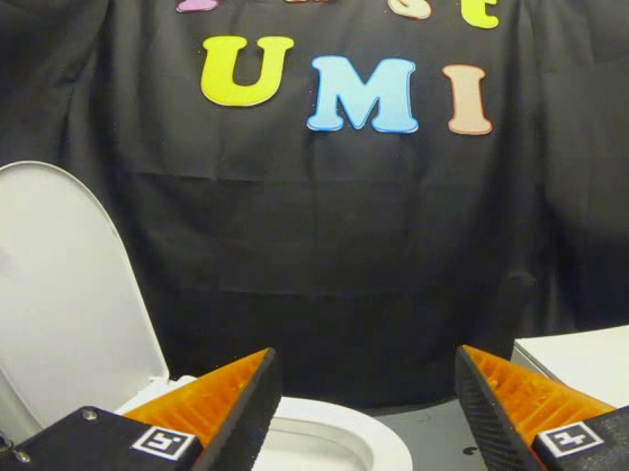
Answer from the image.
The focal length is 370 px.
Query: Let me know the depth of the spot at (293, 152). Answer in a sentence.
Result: It's 114.0 cm away.
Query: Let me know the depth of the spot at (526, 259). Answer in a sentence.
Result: I'd say 115.4 cm.
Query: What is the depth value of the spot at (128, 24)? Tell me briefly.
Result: About 104.2 cm from the camera.
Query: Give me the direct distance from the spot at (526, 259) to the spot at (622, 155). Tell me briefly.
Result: ~54.2 cm
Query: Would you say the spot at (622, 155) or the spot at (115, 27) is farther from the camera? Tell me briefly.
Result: Farther: the spot at (115, 27)
